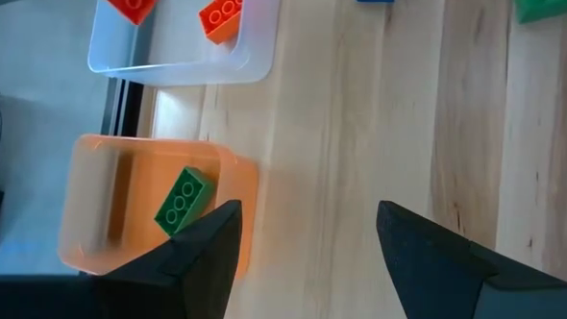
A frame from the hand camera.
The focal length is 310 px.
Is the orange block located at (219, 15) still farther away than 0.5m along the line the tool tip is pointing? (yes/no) No
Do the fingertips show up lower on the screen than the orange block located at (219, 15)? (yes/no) Yes
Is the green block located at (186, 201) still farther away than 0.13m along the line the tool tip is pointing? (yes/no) Yes
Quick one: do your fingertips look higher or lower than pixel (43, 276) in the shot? Higher
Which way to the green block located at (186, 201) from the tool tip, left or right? left
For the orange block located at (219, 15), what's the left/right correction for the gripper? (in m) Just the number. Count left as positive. +0.078
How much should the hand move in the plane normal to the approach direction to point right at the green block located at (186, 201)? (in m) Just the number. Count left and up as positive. [+0.105, -0.080]
